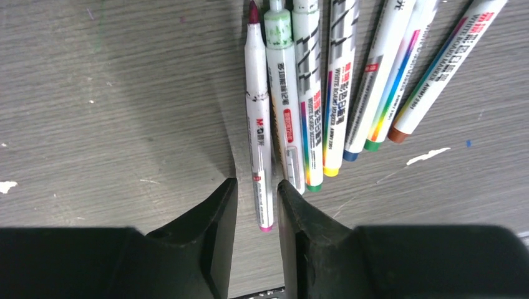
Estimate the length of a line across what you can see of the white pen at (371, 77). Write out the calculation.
Actual span ≈ 1.0 cm
Edges: (363, 74), (386, 82)
Span in the image = √((386 − 363)² + (82 − 74)²) = 24 px
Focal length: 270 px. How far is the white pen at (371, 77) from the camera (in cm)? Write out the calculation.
Distance = focal length × actual span / span in the image = 270 × 1.0 / 24 = 11.2 cm
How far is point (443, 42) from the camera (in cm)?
12.1
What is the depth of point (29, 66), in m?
0.097
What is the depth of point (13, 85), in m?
0.100
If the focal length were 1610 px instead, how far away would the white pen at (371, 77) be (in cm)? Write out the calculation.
Distance = focal length × actual span / span in the image = 1610 × 1.0 / 24 = 67.1 cm
